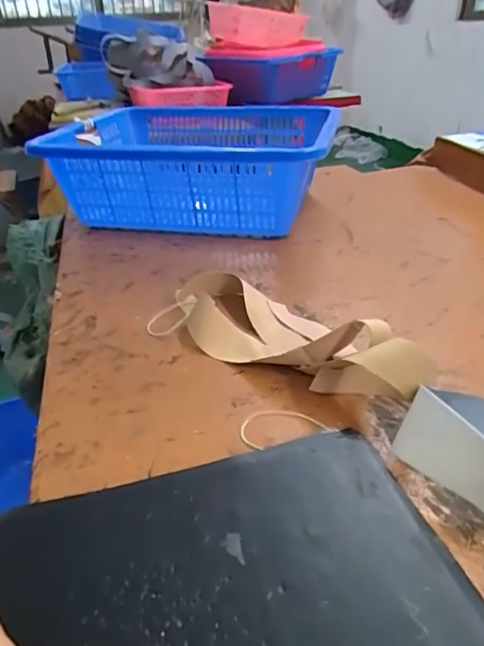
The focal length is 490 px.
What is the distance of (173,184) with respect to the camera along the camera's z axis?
794 millimetres

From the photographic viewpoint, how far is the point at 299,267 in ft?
2.479

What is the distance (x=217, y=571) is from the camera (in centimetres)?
33.4

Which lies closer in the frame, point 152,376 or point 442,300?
point 152,376

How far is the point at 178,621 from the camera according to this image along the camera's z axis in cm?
30.6

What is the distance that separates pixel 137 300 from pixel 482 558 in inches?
19.99

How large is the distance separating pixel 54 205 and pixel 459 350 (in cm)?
128.5

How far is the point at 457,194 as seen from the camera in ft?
3.418

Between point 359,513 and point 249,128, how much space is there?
916mm

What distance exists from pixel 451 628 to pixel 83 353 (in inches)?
17.66

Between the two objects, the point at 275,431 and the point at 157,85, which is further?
the point at 157,85

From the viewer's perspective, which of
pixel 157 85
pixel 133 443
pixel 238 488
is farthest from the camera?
pixel 157 85

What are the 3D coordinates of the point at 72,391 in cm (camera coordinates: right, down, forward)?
(-18.3, 7.4, 52.7)

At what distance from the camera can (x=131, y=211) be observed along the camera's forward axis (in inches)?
33.91

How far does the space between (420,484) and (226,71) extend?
150.7 cm

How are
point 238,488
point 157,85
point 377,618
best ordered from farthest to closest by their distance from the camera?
point 157,85 > point 238,488 > point 377,618

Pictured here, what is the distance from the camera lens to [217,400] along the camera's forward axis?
0.511 meters

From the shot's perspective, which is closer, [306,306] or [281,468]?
[281,468]

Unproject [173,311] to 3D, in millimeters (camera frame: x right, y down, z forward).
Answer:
(-92, -16, 659)

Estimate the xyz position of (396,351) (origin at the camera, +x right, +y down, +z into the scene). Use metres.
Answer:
(0.142, 0.026, 0.449)

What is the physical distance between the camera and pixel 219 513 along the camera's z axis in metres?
0.372

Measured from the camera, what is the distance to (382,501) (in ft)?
1.231

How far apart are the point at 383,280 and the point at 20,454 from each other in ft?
3.442
